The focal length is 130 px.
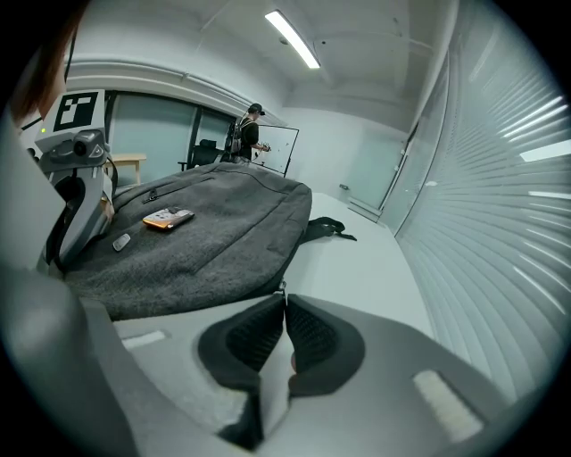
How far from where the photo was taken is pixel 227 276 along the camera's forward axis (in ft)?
0.327

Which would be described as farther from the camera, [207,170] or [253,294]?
[207,170]

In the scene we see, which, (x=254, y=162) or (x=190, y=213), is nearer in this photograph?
(x=190, y=213)

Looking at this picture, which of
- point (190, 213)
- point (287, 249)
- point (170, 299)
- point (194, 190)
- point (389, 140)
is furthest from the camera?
point (389, 140)

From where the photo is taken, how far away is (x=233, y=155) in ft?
4.371

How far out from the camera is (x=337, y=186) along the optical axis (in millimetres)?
2678

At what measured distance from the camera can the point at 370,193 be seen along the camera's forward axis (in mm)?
2341

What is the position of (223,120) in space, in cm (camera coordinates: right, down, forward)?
(-148.1, -249.4, 246.1)

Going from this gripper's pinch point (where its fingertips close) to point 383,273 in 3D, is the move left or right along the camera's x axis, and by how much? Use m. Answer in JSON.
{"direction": "right", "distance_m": 0.228}

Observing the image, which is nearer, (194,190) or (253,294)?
(253,294)

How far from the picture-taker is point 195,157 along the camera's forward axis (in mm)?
2213

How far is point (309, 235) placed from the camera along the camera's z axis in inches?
11.54

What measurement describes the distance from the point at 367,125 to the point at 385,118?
0.411 meters

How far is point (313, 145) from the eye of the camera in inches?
108.64

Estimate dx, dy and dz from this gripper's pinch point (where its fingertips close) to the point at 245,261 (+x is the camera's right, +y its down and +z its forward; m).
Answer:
(-0.032, -0.022, 0.014)

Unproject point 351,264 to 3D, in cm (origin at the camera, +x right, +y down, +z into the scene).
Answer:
(13.4, 7.7, 25.9)

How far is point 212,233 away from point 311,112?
12.103 feet

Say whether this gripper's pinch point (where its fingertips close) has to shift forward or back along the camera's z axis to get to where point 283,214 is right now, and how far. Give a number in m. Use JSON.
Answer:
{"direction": "forward", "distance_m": 0.115}

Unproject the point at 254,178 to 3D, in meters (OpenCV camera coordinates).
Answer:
(-0.077, -0.115, 0.304)

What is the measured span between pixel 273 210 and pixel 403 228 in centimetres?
75.2

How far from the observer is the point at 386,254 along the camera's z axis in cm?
37.4

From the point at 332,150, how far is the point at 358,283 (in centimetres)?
304.1

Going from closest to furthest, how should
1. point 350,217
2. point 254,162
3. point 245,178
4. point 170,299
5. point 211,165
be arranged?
1. point 170,299
2. point 245,178
3. point 211,165
4. point 350,217
5. point 254,162

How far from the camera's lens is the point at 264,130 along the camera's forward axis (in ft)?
8.656

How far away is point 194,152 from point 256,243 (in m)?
3.107

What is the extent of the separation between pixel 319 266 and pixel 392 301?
0.152 m

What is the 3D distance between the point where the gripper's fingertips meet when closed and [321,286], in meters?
0.099
